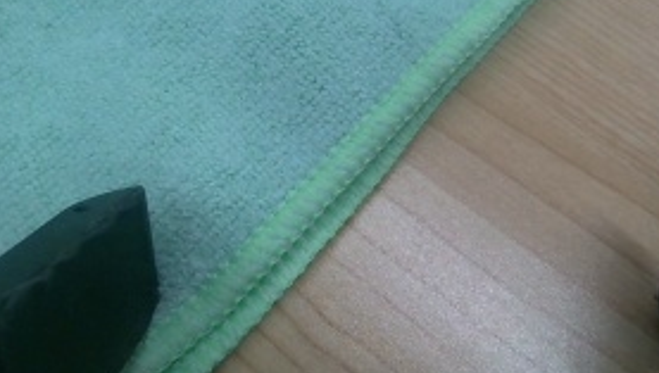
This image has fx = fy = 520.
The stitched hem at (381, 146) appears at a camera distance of 0.105 m.
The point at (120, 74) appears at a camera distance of 0.107 m.
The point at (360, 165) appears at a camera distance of 0.103 m.
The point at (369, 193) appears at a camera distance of 0.105 m.
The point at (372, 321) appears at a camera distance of 0.095 m.
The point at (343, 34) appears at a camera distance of 0.113 m.
